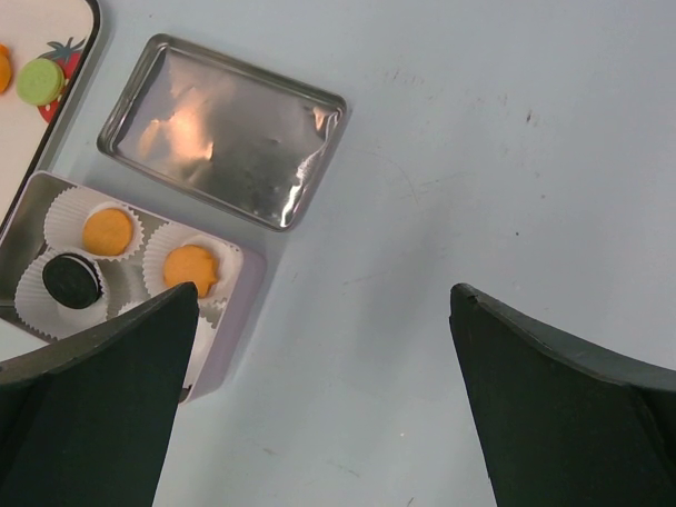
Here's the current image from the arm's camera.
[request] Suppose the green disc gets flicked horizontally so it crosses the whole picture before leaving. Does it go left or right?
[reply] right
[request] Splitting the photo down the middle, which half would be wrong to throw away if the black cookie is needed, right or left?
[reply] left
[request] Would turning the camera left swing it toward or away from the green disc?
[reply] toward
